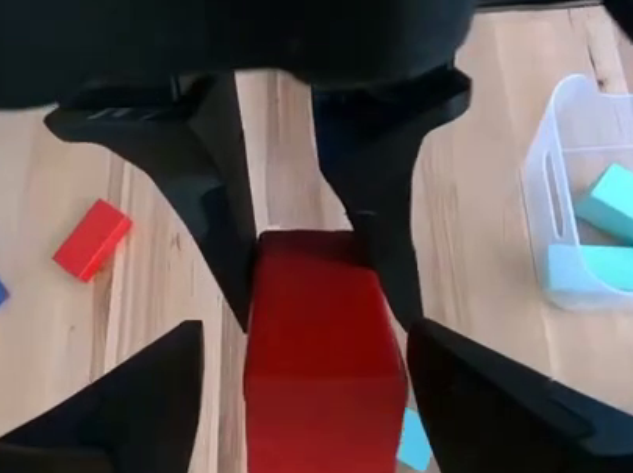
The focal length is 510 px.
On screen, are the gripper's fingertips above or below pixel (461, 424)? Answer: Above.
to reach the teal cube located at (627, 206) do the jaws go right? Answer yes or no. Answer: Yes.
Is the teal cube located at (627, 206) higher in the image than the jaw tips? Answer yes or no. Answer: Yes.
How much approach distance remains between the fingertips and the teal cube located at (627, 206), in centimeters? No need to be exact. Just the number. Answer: 22
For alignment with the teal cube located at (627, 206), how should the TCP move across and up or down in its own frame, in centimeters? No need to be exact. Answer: 22 right and 3 down
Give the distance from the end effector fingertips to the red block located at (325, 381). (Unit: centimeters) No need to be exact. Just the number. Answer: 1
